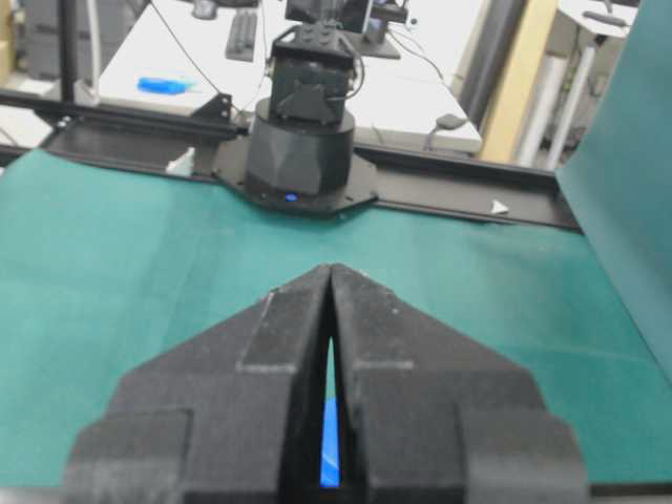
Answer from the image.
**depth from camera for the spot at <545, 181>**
About 87.8 centimeters.

